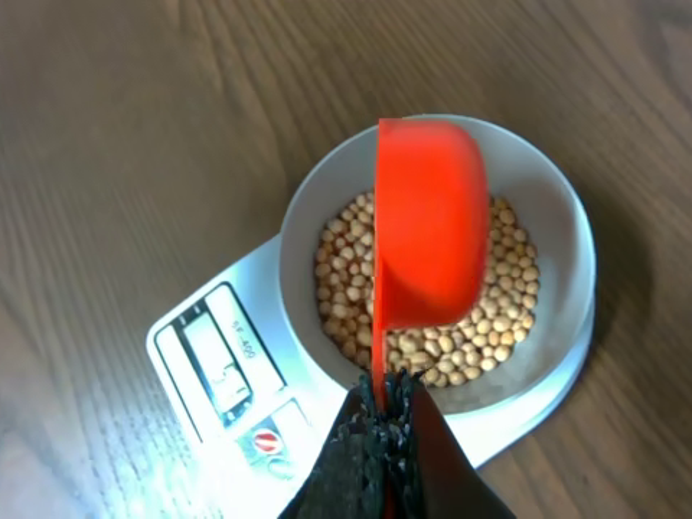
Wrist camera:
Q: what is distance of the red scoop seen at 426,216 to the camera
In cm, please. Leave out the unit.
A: 11.4
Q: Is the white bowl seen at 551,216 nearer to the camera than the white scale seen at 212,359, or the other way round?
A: white bowl
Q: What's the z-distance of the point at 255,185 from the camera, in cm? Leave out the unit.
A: 29.7
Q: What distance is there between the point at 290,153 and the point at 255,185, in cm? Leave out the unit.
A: 3.0
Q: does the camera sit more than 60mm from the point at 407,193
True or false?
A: true
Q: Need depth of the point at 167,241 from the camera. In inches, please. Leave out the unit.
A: 11.8
